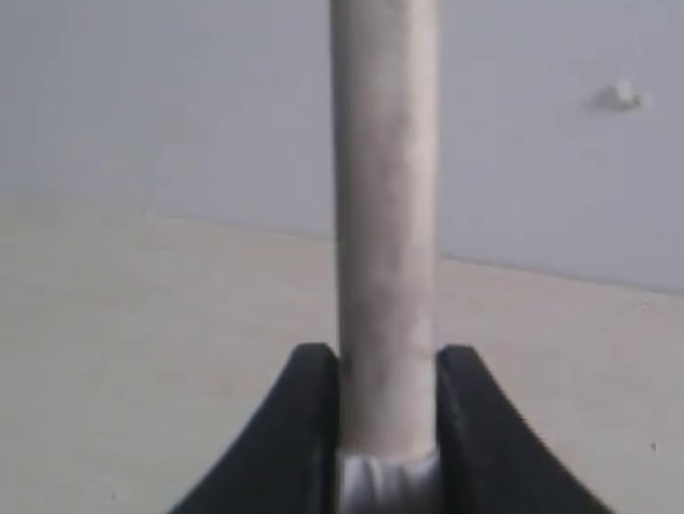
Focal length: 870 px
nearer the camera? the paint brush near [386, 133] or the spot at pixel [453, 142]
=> Going with the paint brush near [386, 133].
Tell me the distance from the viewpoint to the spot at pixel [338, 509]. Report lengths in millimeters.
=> Estimated at 94mm.
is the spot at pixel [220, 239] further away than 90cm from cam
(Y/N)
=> N
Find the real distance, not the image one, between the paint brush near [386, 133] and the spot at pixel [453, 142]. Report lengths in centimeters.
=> Best guess: 44.7cm.
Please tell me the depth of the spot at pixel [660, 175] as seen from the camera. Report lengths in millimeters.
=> It's 481mm away.
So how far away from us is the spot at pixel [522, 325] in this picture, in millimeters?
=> 508mm or so.
